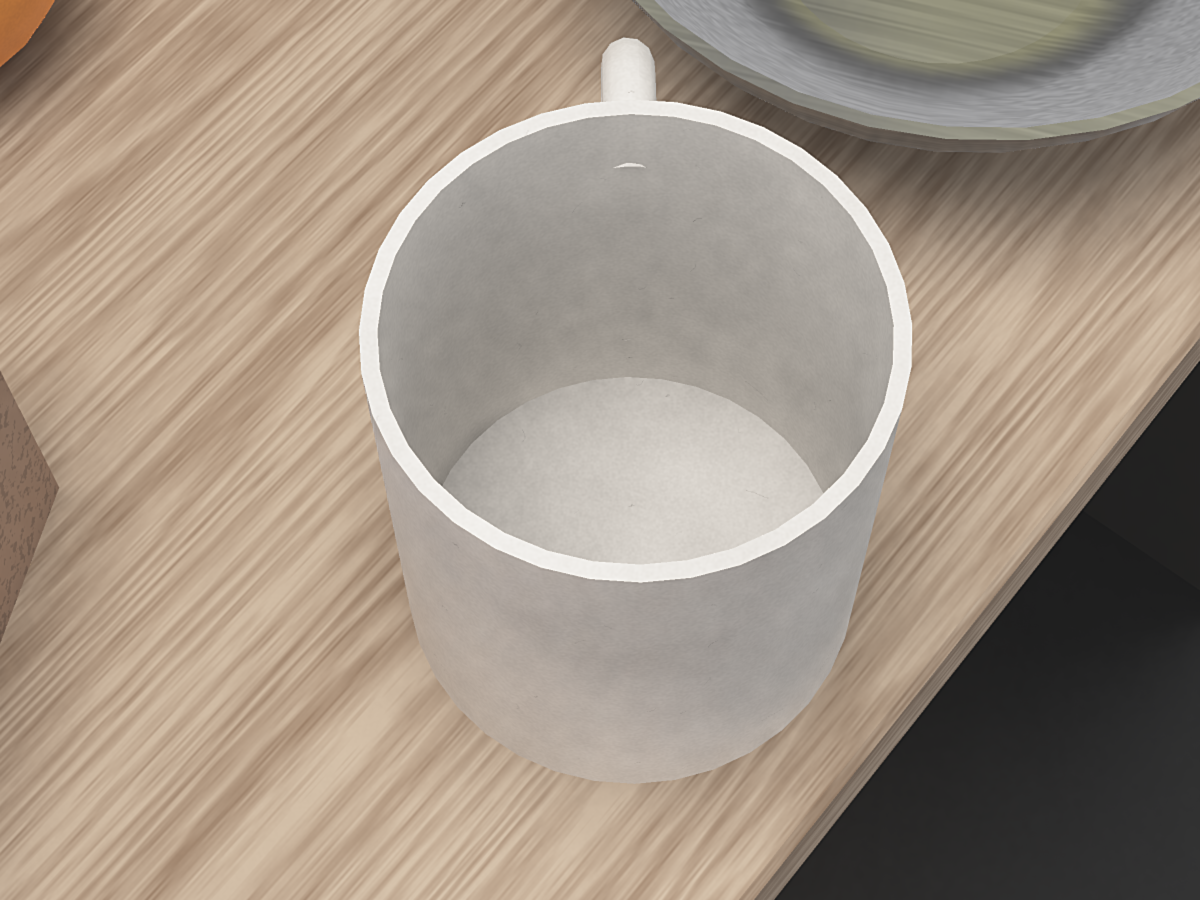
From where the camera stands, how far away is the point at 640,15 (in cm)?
52.0

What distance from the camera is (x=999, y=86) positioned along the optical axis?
0.50 metres

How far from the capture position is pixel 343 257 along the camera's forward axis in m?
0.49

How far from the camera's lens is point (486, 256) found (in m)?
0.41

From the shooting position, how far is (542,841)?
1.418 feet

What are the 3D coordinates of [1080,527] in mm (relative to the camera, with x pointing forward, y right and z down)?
(1465, 312, 50)

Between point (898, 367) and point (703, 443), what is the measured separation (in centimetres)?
10.5

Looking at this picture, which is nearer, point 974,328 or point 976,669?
point 974,328

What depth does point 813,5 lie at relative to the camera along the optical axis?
0.52 m

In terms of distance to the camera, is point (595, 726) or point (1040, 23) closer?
point (595, 726)

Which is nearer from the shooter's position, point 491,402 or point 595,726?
point 595,726

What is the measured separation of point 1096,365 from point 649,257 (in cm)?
10.9

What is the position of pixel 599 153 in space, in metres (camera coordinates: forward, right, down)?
(0.398, 0.000, -0.052)

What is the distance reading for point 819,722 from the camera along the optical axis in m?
0.44

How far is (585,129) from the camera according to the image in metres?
0.39

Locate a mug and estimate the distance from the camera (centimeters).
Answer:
[633,421], 46.8 centimeters

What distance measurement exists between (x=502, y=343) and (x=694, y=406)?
4.9 cm

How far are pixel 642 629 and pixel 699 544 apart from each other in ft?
0.30
